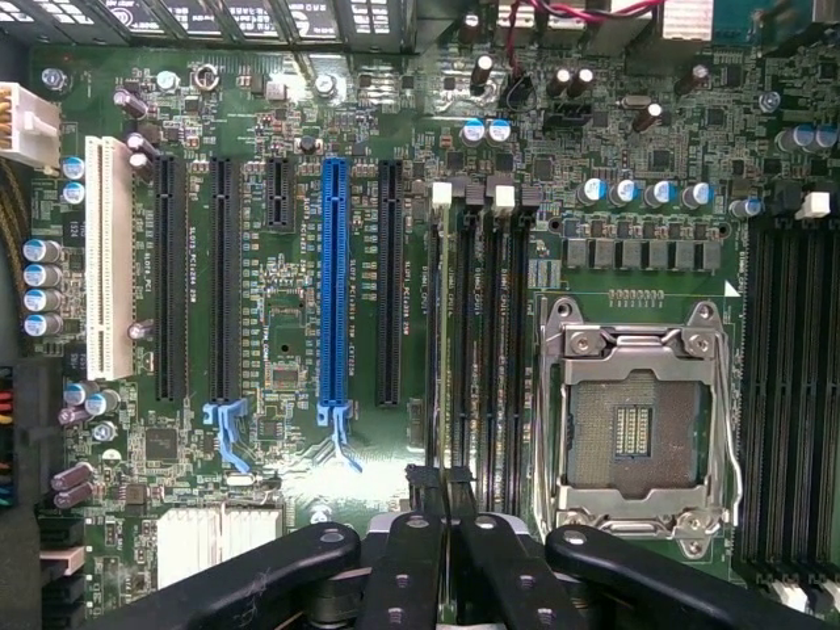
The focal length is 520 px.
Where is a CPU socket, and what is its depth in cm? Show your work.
Position in the image: (634, 440)
Edges: (635, 536), (642, 325)
Apparent size = sqrt((642 - 635)^2 + (536 - 325)^2) = 211 px
True size: about 8.4 cm
Depth = focal length * true size / apparent size = 520 * 8.4 / 211 = 20.7 cm
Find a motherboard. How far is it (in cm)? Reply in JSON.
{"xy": [322, 274], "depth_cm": 19.6}
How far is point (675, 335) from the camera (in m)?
0.200
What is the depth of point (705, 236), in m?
0.203
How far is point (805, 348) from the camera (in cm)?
20.4
